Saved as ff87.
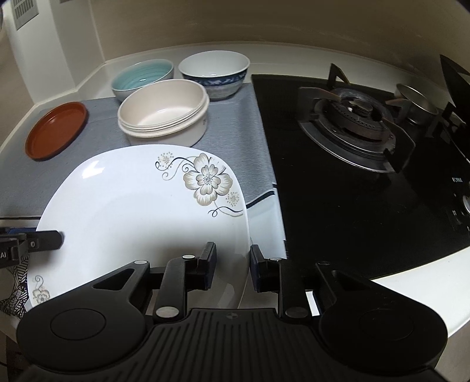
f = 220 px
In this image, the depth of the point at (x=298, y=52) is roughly 0.44 metres.
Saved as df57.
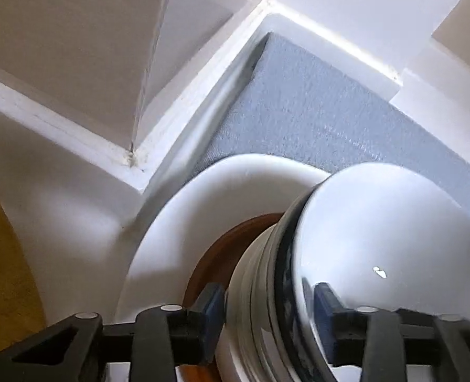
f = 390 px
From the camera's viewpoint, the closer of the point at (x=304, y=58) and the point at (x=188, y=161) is the point at (x=188, y=161).
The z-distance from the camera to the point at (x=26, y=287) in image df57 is 0.20 metres.
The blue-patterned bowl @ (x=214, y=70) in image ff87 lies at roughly 0.36 metres from the camera.
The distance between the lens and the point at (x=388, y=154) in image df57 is 0.35 metres.
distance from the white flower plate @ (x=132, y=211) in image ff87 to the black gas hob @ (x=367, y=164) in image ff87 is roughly 0.28 metres
